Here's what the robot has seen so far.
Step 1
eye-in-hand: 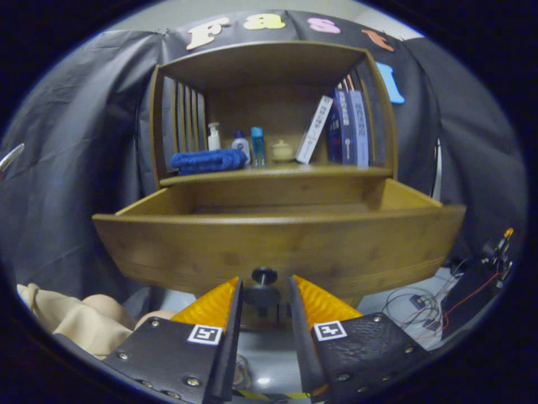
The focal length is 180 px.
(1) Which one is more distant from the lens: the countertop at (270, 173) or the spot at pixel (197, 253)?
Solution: The countertop at (270, 173).
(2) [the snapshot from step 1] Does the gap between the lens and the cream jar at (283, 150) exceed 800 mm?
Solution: No.
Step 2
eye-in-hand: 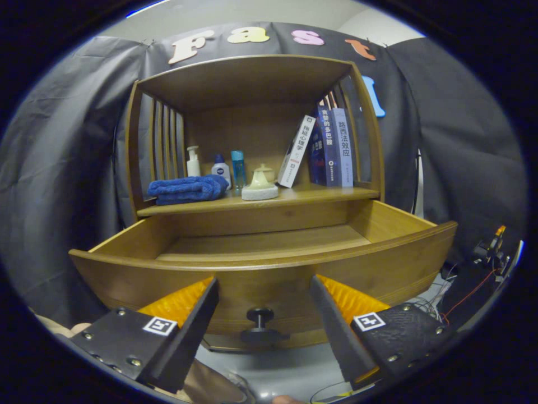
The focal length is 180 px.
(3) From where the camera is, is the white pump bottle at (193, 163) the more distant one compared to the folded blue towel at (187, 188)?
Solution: Yes.
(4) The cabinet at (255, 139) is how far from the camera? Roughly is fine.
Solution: Roughly 651 mm.
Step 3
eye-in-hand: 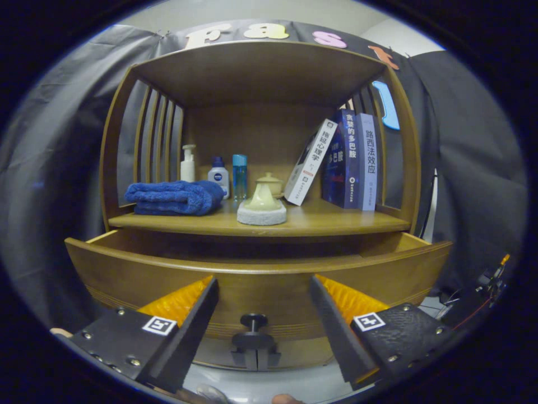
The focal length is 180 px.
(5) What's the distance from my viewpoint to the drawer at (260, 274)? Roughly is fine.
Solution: Roughly 137 mm.
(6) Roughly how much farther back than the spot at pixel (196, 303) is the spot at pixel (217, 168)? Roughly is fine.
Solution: Roughly 408 mm.
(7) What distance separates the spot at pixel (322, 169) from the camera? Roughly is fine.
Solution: Roughly 538 mm.
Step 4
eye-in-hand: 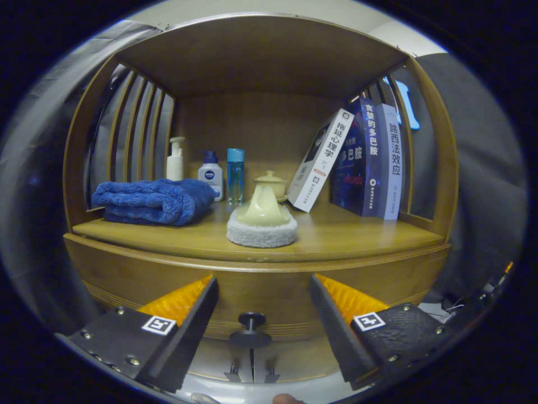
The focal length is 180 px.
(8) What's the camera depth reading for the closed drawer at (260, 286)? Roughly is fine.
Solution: Roughly 137 mm.
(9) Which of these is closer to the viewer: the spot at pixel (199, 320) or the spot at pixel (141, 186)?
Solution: The spot at pixel (199, 320).
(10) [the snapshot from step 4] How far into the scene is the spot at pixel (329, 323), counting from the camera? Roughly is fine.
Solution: Roughly 83 mm.
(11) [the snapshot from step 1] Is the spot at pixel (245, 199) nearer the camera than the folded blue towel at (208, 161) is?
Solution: No.
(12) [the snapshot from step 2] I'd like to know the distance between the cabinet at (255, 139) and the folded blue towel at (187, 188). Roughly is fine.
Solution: Roughly 384 mm.
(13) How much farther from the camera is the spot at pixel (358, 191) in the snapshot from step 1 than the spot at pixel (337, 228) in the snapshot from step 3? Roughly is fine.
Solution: 218 mm.
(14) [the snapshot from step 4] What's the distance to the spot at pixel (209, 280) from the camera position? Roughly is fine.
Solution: Roughly 130 mm.
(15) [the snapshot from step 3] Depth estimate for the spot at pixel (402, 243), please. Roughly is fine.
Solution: Roughly 243 mm.
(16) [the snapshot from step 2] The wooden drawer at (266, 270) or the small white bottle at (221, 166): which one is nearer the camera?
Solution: The wooden drawer.
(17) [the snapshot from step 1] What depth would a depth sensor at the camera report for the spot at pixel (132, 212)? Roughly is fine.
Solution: Roughly 249 mm.
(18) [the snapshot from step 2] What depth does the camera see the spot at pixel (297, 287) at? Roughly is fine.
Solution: Roughly 143 mm.
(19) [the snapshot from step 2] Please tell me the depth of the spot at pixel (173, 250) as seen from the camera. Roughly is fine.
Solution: Roughly 393 mm.
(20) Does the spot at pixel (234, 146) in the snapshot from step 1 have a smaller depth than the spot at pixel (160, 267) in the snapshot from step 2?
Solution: No.
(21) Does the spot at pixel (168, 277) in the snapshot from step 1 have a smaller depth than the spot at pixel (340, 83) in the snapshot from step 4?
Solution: Yes.
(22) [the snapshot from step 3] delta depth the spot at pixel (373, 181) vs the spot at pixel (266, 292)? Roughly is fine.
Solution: Roughly 211 mm.
